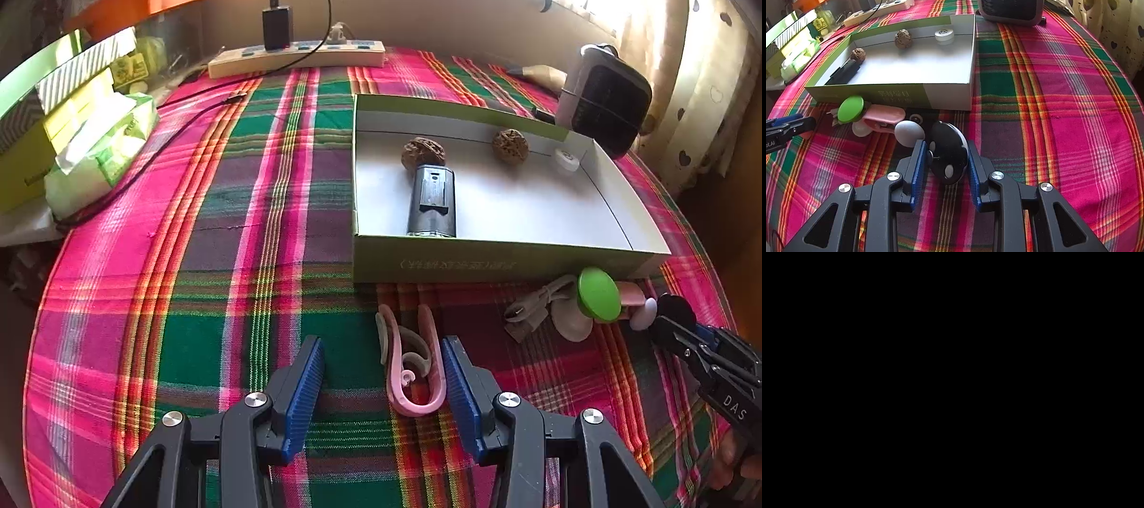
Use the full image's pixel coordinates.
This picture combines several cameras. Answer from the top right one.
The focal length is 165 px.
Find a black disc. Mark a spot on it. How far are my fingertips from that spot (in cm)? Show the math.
Where the fingertips would meet: at (944, 148), depth: about 12.9 cm
Black disc: at (949, 155), depth: about 9.9 cm
Forward = object depth - fingertip depth = 9.9 - 12.9 = -3.0 cm
Right of the fingertips: about 0.3 cm
Down from the fingertips: about -0.4 cm
Distance = sqrt(forward^2 + right^2 + down^2) = sqrt((-3.0)^2 + 0.3^2 + (-0.4)^2) = 3.0 cm
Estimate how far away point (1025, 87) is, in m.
0.158
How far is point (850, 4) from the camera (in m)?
0.558
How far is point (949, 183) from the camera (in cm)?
9.9
